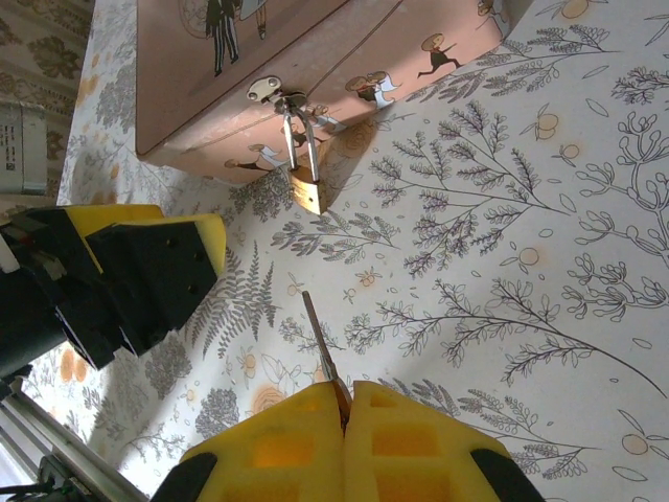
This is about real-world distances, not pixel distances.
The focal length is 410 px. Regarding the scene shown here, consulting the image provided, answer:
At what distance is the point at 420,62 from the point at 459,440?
21.6 centimetres

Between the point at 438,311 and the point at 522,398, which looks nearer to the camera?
the point at 522,398

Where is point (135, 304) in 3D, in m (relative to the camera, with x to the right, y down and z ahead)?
(-0.103, 0.027, 0.206)

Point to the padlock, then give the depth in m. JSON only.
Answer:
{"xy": [305, 191], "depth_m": 0.275}

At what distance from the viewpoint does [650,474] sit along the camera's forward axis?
16.4cm

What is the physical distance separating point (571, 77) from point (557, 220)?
0.073 metres

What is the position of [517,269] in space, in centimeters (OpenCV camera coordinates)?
(9.1, 0.9, 20.6)

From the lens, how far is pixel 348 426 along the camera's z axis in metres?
0.071

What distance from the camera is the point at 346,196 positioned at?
278mm

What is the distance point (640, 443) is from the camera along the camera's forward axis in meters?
0.167

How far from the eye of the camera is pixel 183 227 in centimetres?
21.1

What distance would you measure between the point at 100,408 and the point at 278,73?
0.414 meters

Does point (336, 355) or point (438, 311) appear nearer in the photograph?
point (438, 311)

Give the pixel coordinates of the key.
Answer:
(317,333)

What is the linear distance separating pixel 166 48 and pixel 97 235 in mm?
161

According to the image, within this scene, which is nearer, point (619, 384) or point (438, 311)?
point (619, 384)

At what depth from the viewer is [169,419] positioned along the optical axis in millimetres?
362

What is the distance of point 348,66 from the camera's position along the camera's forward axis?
0.223 m

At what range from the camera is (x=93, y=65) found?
600 millimetres
